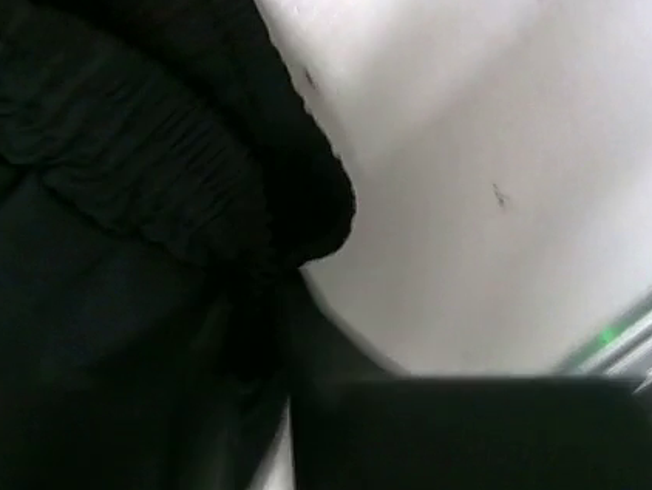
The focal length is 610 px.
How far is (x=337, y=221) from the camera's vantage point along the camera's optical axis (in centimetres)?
14.2

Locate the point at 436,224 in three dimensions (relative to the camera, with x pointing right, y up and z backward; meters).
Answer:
(0.027, 0.005, -0.150)

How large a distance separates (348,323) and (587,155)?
71mm

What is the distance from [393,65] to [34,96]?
0.075 m

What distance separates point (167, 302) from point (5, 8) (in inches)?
2.85

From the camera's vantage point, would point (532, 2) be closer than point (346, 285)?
Yes

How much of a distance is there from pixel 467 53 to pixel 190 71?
60 millimetres

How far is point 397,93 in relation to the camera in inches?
5.26

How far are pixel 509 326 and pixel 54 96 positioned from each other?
125 millimetres

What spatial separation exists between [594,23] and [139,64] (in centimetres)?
9.7

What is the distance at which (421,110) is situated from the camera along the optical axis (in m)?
0.136

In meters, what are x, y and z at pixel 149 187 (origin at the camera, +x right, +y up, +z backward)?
(-0.038, 0.012, -0.128)

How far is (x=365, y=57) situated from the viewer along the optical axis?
129 millimetres

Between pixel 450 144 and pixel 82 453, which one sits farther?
pixel 450 144

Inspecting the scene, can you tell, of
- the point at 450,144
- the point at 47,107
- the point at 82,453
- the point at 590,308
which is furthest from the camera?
the point at 590,308

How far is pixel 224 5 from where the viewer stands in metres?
0.120

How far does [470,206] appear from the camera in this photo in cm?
14.8

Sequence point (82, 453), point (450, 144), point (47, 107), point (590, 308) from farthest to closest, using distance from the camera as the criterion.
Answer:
point (590, 308), point (450, 144), point (47, 107), point (82, 453)

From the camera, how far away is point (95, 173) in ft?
0.413

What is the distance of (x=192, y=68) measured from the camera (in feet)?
0.406

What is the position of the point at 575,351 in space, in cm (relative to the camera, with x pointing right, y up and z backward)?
(6.8, -2.9, -17.1)

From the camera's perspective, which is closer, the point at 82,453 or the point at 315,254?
the point at 82,453

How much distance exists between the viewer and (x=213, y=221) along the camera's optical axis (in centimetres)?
13.4
